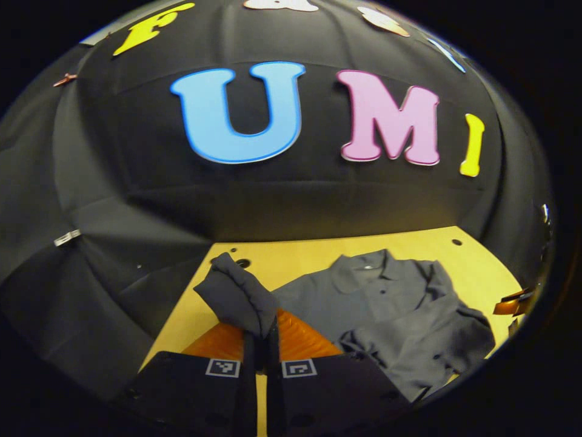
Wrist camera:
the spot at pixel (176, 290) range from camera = 0.61 m
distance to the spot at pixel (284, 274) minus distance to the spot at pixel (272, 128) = 0.09 m
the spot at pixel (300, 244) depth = 0.66 m
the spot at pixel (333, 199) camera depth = 0.58 m
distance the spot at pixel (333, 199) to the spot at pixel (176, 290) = 0.69 m
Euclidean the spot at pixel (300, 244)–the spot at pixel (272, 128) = 0.43 m
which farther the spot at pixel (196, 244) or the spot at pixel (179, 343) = the spot at pixel (196, 244)
